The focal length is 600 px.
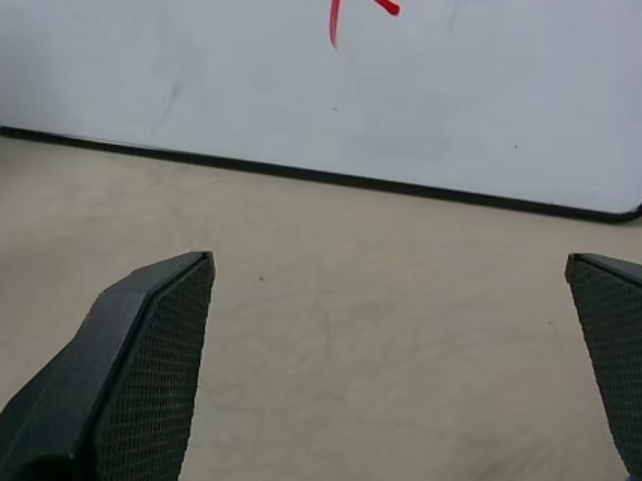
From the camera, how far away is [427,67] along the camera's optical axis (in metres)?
0.21

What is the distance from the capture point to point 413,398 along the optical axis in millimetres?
177

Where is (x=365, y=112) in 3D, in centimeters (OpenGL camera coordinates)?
(1.7, 4.9, -22.6)

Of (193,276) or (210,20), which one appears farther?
(210,20)

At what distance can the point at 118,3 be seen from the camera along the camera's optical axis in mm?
227

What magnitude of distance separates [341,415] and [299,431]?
0.043 feet

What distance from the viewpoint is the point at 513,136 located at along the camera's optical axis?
0.22 meters

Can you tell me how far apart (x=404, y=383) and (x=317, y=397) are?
0.03m

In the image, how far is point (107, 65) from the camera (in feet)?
0.78

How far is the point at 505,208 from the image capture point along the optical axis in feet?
0.76

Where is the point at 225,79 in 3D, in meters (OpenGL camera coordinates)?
(-0.038, 0.064, -0.231)

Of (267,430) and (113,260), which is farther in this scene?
(113,260)

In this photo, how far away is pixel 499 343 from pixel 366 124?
0.311 feet

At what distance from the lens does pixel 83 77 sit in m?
0.24

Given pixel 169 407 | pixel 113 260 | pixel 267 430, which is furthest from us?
pixel 113 260

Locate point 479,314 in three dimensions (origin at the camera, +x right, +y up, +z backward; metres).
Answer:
(0.052, -0.024, -0.196)

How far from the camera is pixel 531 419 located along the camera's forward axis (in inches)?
6.76

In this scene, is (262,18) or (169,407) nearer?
(169,407)

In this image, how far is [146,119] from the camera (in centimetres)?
24.5

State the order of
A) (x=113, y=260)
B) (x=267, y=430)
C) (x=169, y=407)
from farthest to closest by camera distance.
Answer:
(x=113, y=260) > (x=267, y=430) > (x=169, y=407)

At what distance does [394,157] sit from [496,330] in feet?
0.26

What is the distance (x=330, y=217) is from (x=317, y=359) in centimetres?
6.0

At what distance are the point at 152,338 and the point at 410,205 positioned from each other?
6.58 inches
